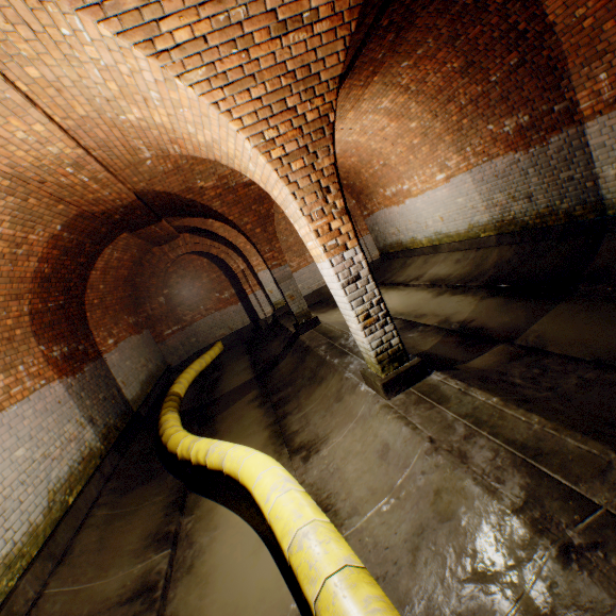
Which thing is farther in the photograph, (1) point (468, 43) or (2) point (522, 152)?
(2) point (522, 152)

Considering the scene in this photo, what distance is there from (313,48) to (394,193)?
28.4 ft

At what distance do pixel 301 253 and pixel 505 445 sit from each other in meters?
12.0

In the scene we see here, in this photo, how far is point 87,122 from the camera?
12.1 ft

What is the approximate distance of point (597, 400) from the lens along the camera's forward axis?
3094mm

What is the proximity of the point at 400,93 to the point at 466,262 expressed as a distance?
14.1 ft

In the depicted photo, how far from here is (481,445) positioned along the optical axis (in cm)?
282

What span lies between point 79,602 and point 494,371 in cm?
523

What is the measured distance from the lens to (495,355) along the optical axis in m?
4.55

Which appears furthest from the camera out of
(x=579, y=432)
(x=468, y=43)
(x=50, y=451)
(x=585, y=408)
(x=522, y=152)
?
(x=522, y=152)

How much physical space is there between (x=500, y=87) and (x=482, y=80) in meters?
0.35

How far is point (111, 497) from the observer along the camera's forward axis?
5270 millimetres

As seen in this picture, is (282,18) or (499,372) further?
(499,372)

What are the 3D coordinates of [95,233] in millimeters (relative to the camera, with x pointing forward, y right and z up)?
(7267, -4602, 1609)

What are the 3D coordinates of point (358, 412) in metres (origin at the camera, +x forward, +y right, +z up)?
(4.39, 0.64, -1.34)

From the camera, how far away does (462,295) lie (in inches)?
299

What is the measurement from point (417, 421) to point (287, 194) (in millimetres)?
2711

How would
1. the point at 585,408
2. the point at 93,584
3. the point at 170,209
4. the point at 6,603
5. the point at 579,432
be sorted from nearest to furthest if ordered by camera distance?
the point at 579,432 < the point at 585,408 < the point at 6,603 < the point at 93,584 < the point at 170,209

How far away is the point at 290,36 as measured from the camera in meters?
2.93

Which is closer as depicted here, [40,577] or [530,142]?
[40,577]

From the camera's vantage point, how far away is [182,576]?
12.0ft

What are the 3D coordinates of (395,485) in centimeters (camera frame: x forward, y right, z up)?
(313, 79, -162)

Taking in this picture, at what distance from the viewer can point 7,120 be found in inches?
119
